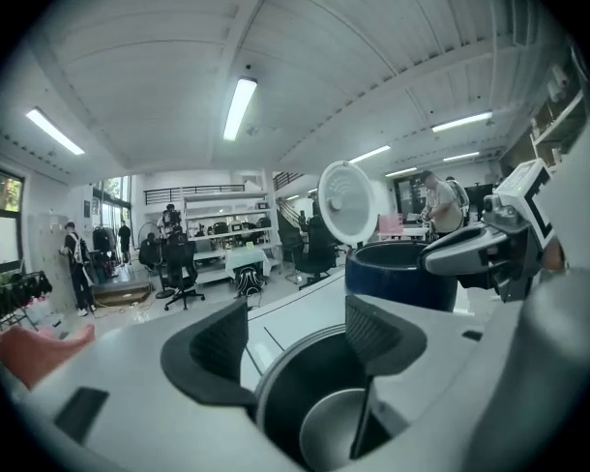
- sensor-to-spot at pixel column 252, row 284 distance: 8 feet
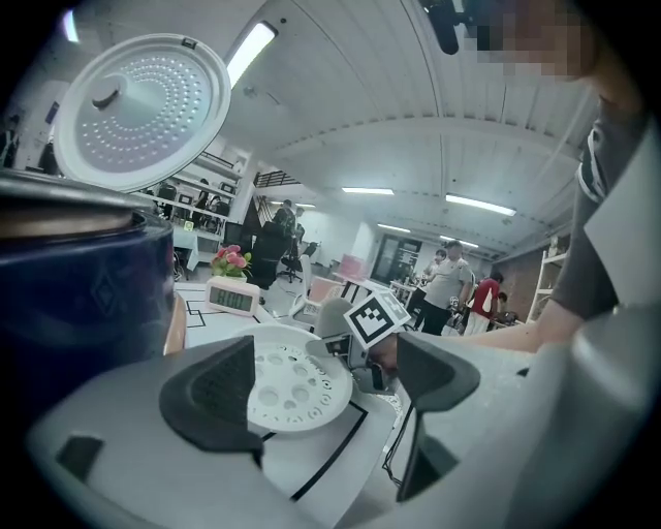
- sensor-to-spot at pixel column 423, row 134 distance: 5 feet
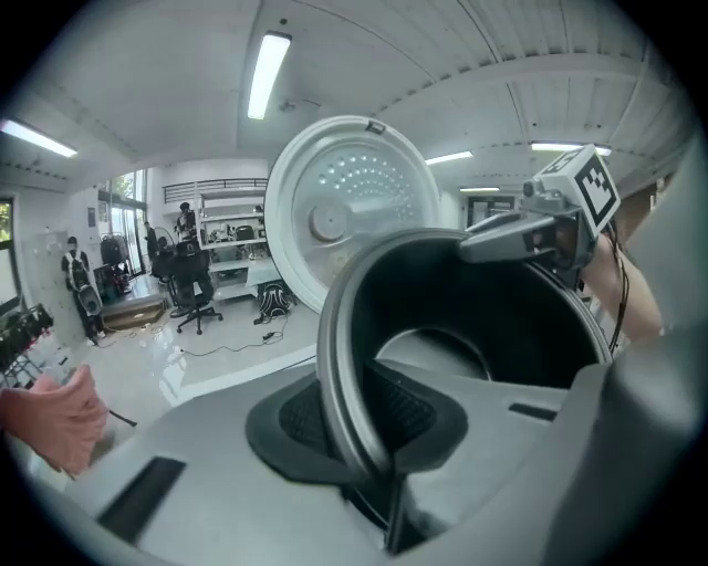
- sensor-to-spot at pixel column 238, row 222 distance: 8 feet
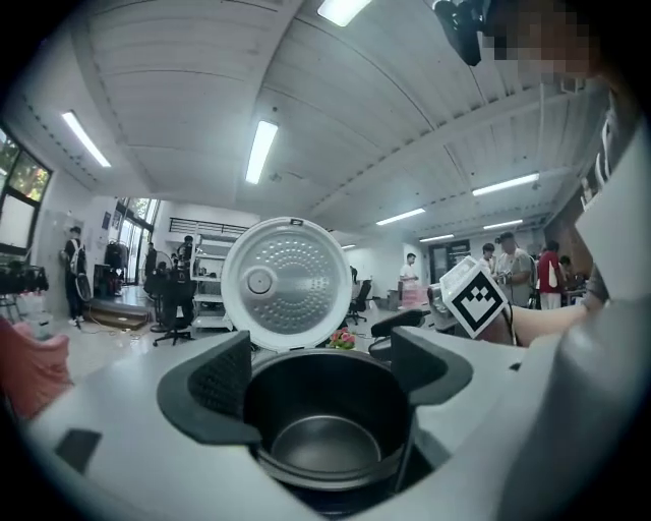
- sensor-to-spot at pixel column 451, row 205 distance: 10 feet
